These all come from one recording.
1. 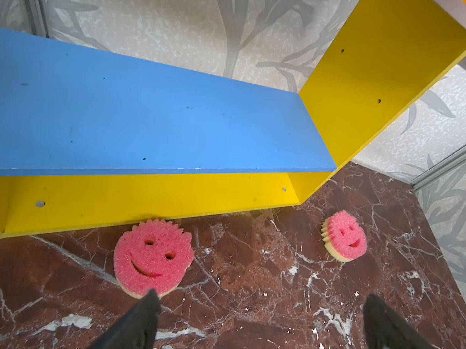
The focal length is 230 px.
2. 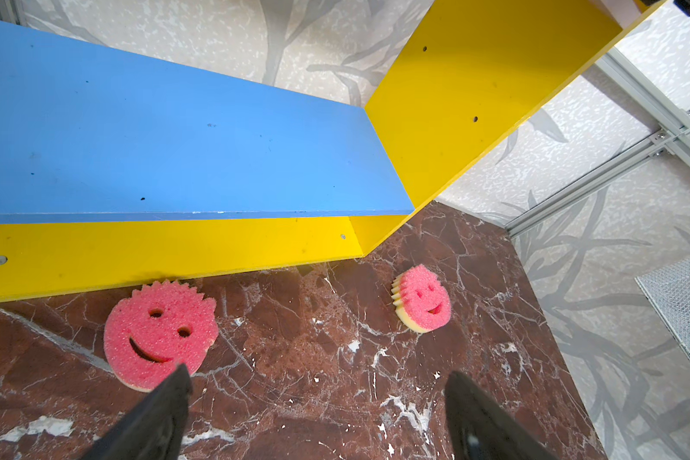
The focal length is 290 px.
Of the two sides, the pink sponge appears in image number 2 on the left.
